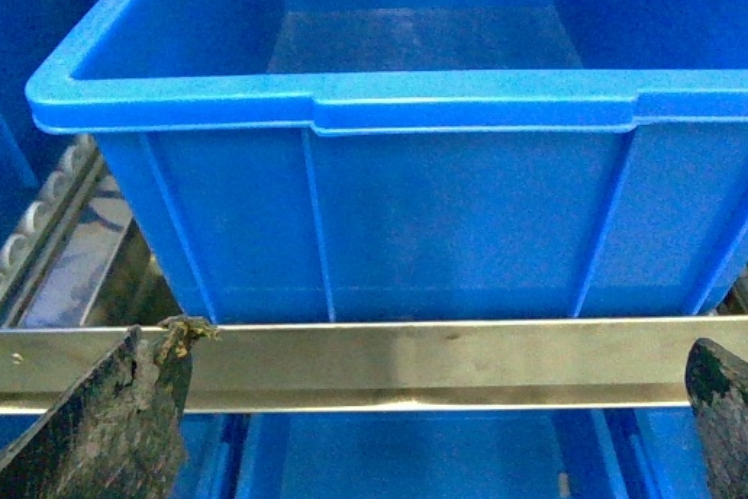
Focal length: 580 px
The metal rail near <621, 360> is the target. How far do I shift sideways and vertically to align, in centimetres? Right 11.5 centimetres, then down 14.9 centimetres.
How far does the hand need to go straight ahead to be even with the metal rail near <621, 360>, in centimetres? Around 15.4 centimetres.
Estimate the left/right move needed to align the gripper with the blue bin near <393, 141>. I need it in centimetres. Left 0.7 centimetres.
Compute the distance along the gripper's forward axis from the finger tips to the blue bin near <393, 141>. I need it in centimetres. Around 14.0 centimetres.
